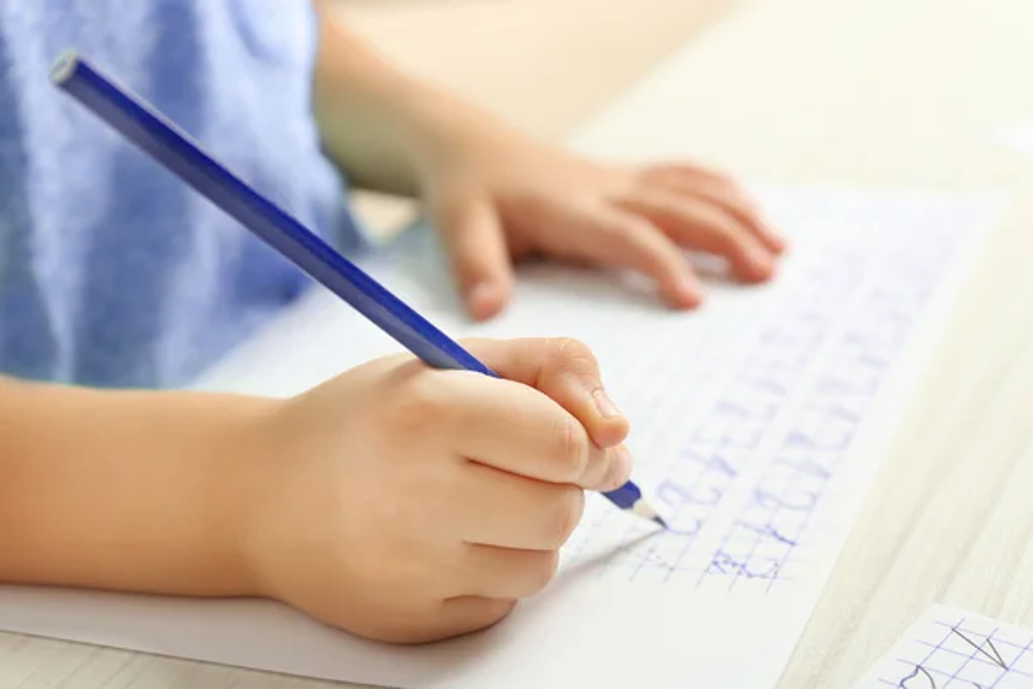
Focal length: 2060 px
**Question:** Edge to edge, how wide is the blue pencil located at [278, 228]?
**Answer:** 0.6 cm.

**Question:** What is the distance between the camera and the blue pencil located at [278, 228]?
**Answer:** 41.8 cm.

